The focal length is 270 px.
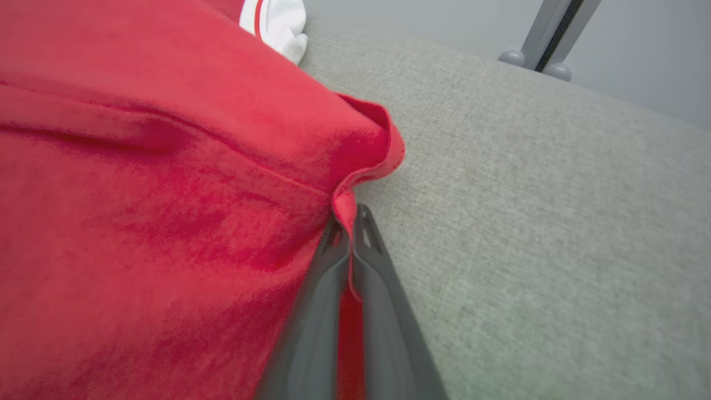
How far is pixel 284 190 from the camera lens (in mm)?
96

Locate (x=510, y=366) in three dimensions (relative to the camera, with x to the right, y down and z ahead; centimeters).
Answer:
(4.7, 5.2, 8.0)

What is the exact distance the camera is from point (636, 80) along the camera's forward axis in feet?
1.167

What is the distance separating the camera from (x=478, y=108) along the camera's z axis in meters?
0.153

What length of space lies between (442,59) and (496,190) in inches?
4.63

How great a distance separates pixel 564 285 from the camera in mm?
94

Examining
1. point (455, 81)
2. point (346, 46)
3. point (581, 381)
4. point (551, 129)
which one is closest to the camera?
point (581, 381)

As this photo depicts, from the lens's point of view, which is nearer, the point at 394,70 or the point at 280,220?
the point at 280,220

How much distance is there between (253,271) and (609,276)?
129 millimetres

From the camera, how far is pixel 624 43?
1.102 ft

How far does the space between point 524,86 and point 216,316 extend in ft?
0.674

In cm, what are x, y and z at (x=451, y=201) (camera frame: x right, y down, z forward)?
(4.0, 0.2, 11.3)

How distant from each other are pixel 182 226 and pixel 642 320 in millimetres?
161

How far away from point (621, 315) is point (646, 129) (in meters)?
0.132

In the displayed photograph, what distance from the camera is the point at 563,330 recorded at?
0.282 ft

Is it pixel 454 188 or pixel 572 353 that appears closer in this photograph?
pixel 572 353

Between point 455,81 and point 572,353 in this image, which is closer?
point 572,353

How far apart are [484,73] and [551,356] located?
6.53 inches

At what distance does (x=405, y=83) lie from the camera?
16.5cm

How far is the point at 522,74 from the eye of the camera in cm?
18.1

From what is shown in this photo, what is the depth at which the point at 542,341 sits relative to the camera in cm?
8.4

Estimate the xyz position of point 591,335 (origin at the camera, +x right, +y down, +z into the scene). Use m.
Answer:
(0.078, 0.046, 0.085)

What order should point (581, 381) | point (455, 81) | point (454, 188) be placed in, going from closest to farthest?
1. point (581, 381)
2. point (454, 188)
3. point (455, 81)
